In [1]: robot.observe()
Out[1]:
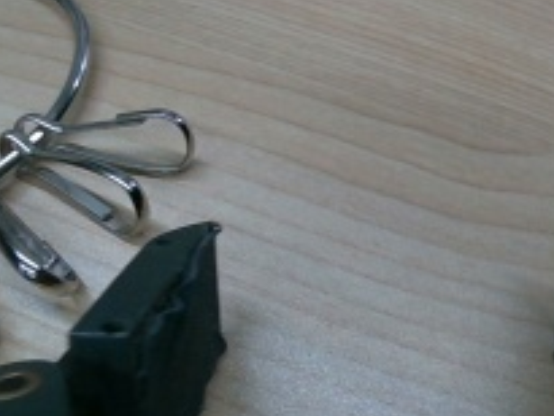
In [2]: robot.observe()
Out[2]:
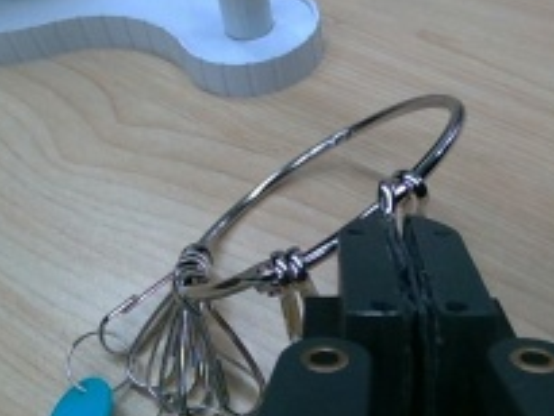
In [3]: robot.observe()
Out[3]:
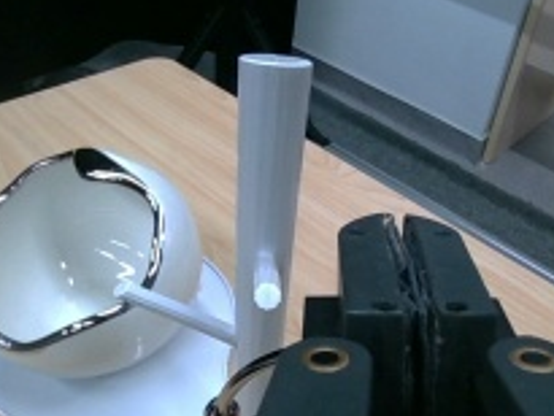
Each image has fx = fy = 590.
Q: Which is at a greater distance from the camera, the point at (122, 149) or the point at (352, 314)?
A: The point at (122, 149) is further.
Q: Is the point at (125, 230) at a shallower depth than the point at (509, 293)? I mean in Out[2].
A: no
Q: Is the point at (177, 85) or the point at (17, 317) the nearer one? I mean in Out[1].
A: The point at (17, 317) is the nearer one.
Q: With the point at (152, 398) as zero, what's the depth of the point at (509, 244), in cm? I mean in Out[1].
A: Around 4.4 cm deeper.
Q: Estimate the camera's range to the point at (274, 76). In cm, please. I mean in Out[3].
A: 15.7 cm.
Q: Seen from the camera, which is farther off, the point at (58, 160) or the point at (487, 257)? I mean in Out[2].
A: The farther one is the point at (58, 160).
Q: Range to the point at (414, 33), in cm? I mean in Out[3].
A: That's 163.3 cm.
